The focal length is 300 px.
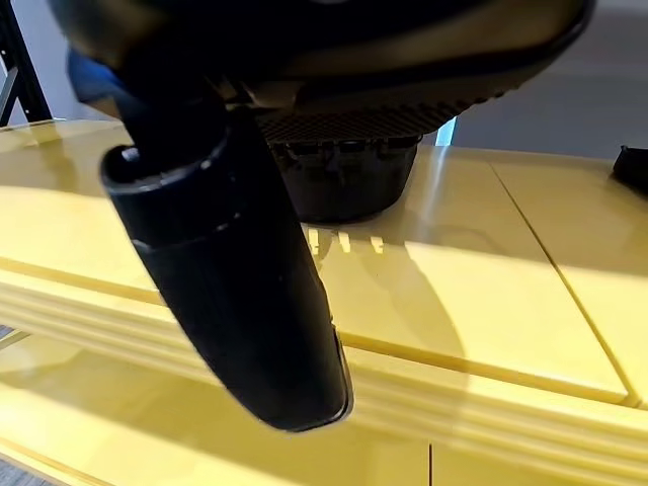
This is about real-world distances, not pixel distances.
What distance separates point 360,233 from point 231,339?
0.134 m

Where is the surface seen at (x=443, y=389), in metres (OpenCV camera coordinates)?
(0.044, 0.050, 0.111)

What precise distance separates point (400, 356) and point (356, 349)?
0.67 inches

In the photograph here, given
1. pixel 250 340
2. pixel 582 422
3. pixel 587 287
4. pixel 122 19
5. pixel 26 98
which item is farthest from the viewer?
pixel 26 98

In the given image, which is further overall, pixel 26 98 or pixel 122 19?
pixel 26 98

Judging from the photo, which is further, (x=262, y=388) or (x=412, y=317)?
(x=412, y=317)

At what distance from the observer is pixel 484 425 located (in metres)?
0.113

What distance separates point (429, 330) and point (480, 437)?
0.043m

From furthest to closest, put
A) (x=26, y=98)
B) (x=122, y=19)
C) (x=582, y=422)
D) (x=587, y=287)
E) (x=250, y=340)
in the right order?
1. (x=26, y=98)
2. (x=587, y=287)
3. (x=582, y=422)
4. (x=250, y=340)
5. (x=122, y=19)

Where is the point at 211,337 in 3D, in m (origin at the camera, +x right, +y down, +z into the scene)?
(-0.023, 0.018, 0.062)

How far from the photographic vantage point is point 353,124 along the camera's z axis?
74 millimetres

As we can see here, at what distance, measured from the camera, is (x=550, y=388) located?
0.110 meters

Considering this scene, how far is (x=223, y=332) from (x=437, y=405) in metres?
0.092

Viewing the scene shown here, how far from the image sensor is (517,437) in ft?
0.368

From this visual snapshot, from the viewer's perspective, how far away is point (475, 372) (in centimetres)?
11.4

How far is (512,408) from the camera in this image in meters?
0.108

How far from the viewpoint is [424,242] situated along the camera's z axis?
6.87 inches

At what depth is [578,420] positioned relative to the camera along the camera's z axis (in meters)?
0.104

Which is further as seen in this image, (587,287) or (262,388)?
(587,287)

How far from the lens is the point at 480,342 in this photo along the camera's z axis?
0.396 ft

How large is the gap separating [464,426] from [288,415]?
0.259 ft

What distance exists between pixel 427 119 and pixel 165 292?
0.068 meters

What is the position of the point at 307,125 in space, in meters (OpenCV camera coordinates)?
(-0.004, -0.030, 0.074)
